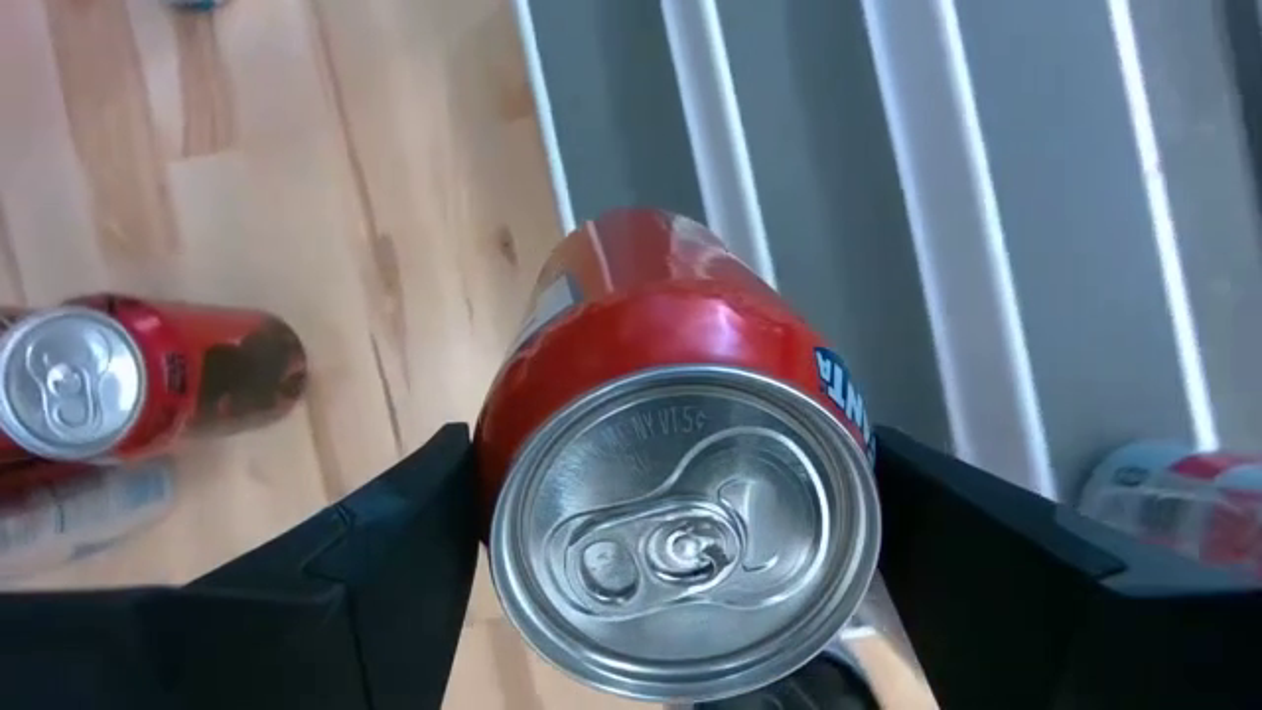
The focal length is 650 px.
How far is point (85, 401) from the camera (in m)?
0.226
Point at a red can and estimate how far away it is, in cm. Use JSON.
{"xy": [683, 444], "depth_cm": 8.7}
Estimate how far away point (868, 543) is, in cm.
8.9
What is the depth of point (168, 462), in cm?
34.3
